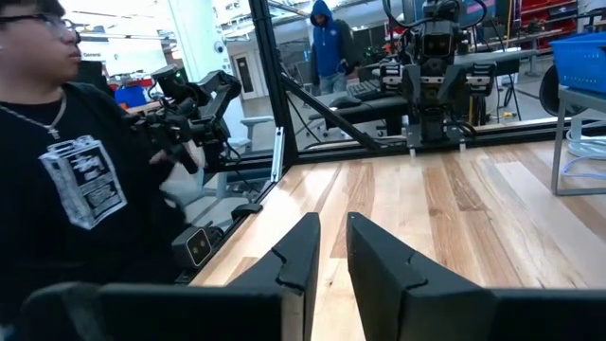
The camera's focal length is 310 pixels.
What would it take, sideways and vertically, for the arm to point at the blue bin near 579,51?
You point straight at the blue bin near 579,51 after moving 30.2 cm to the right and 6.3 cm up.
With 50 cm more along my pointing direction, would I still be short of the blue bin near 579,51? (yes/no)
No.
